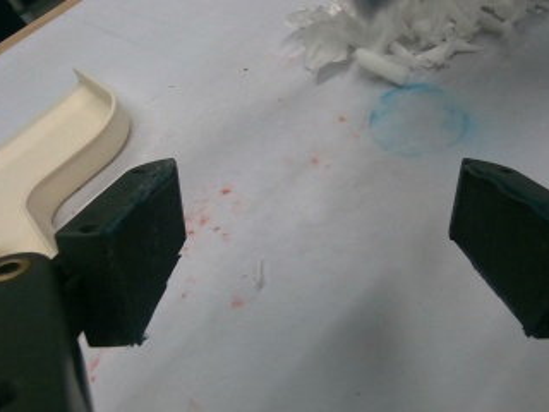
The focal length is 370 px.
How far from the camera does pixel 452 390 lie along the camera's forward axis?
110 mm

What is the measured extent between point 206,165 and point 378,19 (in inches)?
5.00

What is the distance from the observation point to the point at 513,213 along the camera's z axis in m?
0.06

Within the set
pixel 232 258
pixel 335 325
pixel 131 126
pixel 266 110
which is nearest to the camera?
pixel 335 325

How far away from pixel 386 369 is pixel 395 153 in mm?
93

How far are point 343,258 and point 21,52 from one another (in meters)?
0.38

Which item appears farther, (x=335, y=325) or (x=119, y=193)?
(x=335, y=325)

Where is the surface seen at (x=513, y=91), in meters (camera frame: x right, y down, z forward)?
(0.112, -0.053, 0.166)

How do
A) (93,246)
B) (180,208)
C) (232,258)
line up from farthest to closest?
(232,258)
(180,208)
(93,246)

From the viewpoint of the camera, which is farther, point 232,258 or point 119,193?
point 232,258

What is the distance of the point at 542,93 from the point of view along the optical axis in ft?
0.53

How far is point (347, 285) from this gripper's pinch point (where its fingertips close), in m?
0.05

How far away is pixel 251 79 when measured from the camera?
0.758ft

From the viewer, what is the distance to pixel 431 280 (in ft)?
0.43

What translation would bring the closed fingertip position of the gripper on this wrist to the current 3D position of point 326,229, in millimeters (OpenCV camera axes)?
(10, 14, 48)

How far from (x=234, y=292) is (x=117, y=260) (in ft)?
0.26

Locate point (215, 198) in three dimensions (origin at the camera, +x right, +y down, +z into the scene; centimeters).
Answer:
(-2.8, -0.4, 18.3)

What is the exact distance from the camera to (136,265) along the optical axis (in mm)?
83

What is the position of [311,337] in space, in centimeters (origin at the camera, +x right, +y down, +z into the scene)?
(1.3, 4.7, 13.2)

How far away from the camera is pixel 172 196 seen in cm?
10.4

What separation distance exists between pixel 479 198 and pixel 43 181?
20.4 cm

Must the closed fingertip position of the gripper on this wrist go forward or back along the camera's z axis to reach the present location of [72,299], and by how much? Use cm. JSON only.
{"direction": "back", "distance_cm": 3.3}

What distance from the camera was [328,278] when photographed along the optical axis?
142mm

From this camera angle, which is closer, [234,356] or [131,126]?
[234,356]

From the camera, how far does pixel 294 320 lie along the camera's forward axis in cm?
13.7

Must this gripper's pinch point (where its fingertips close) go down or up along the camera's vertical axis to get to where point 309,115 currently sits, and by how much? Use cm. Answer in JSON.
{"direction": "up", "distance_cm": 4.3}

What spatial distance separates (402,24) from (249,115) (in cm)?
10.0
